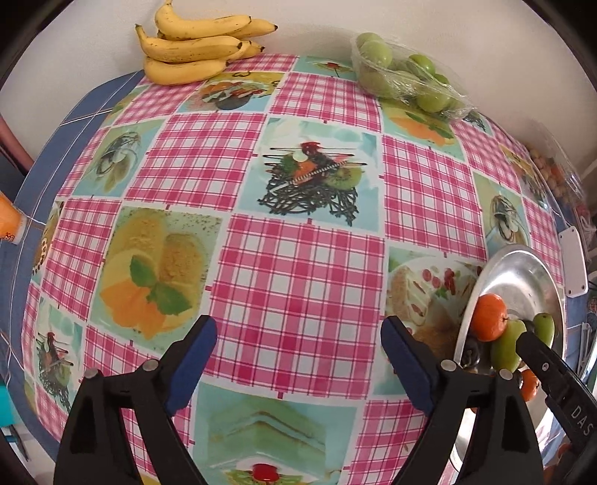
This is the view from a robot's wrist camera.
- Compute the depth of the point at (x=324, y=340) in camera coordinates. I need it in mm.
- 149 mm from the camera.
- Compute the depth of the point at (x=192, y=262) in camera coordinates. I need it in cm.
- Estimated at 16.1 cm.
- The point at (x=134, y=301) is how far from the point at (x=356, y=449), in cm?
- I'd say 20.7 cm.
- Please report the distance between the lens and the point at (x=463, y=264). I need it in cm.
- 17.0 cm from the camera.
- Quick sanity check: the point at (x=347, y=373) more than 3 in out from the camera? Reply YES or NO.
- YES
